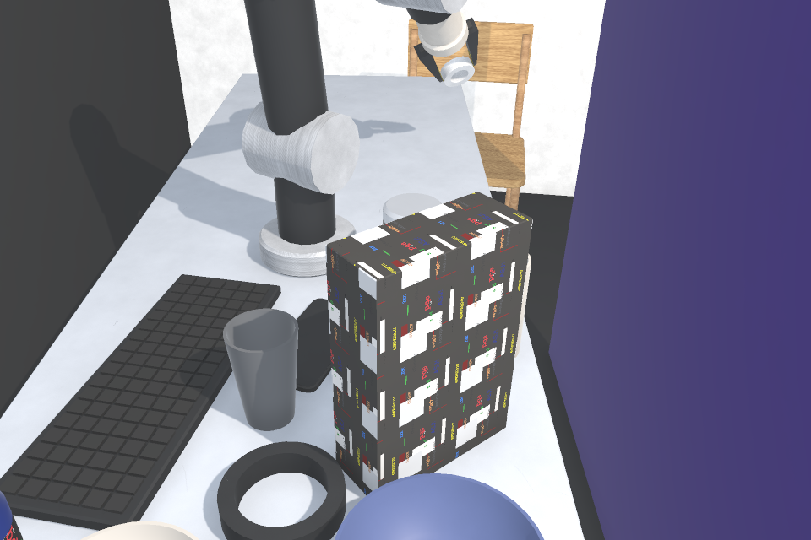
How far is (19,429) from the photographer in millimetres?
641

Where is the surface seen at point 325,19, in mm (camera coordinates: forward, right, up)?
(2862, -335, 1051)

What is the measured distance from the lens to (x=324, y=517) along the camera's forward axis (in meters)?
0.533

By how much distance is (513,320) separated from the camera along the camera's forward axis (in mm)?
580

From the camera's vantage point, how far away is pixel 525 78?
2.358 metres

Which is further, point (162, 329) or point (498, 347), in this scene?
point (162, 329)

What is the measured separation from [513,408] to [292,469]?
22.3cm

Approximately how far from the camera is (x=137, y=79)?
1.400m

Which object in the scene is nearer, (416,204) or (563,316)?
(416,204)

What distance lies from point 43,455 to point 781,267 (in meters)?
0.849

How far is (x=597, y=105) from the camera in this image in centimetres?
165.0

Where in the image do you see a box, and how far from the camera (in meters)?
(424, 336), 0.511 meters

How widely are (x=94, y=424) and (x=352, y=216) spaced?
1.651ft

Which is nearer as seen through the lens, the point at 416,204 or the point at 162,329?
the point at 162,329

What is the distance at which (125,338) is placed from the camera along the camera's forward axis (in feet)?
2.423

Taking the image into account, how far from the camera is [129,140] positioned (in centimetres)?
136.3

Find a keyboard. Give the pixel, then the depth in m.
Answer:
(134, 410), 0.640 m

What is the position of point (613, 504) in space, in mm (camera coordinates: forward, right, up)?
(1500, 458, -516)

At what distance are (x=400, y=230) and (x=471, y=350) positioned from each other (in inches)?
4.77
